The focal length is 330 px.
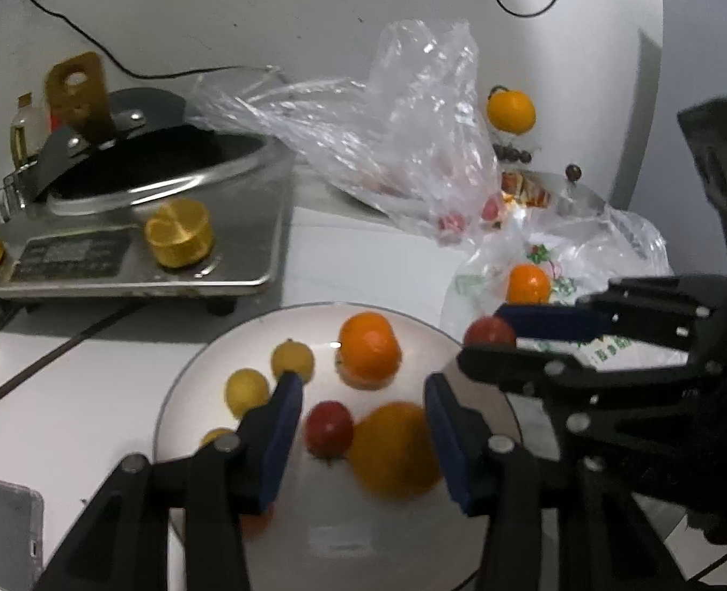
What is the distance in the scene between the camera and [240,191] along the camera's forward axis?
23.0 centimetres

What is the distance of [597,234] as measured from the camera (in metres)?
0.298

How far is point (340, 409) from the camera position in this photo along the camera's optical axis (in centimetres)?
14.7

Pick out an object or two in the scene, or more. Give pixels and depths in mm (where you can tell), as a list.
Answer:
- dark stick [57, 355]
- white plate [362, 548]: 112 mm
- red tomato [329, 428]: 138 mm
- wok [143, 167]: 230 mm

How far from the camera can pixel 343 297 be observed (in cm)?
26.7

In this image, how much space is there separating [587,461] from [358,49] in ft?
2.132

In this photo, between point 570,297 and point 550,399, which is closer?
point 550,399

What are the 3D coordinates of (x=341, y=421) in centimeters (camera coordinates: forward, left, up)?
(14.1, 1.0, -5.7)

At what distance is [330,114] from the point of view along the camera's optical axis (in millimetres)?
375

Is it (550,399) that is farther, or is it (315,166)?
(315,166)

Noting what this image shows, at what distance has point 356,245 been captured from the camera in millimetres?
341

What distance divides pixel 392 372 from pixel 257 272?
0.303 ft

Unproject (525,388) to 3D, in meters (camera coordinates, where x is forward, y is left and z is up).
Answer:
(0.112, -0.062, -0.035)

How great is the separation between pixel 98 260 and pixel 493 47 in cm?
75.3

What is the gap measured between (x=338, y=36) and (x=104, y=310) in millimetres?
567

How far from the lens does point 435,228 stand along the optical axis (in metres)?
0.370

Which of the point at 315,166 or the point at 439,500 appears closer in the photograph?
the point at 439,500

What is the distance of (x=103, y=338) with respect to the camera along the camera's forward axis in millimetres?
195
